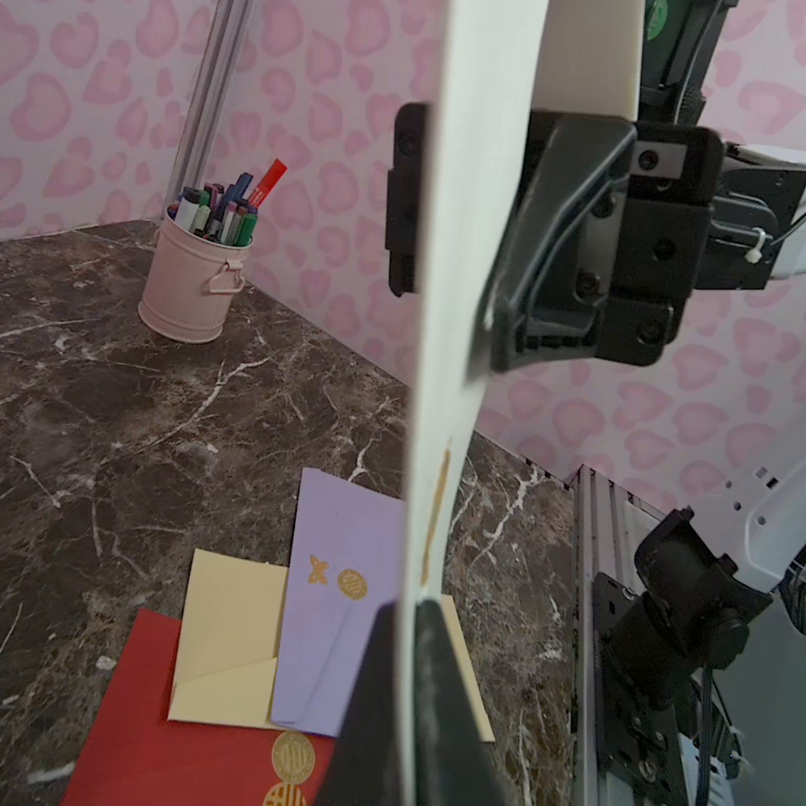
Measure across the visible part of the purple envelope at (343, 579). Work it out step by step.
Physical size ≈ 20.7 cm
Endpoints: (322, 734), (357, 485)
Apparent size = sqrt((357 - 322)^2 + (734 - 485)^2) = 251 px
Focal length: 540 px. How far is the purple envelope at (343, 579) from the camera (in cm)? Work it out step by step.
Depth = focal length * physical size / apparent size = 540 * 20.7 / 251 = 44.5 cm
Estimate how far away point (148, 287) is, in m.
0.587
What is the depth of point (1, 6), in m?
0.516
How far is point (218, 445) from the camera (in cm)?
49.4
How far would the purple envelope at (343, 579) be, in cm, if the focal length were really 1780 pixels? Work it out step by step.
Depth = focal length * physical size / apparent size = 1780 * 20.7 / 251 = 146.8 cm
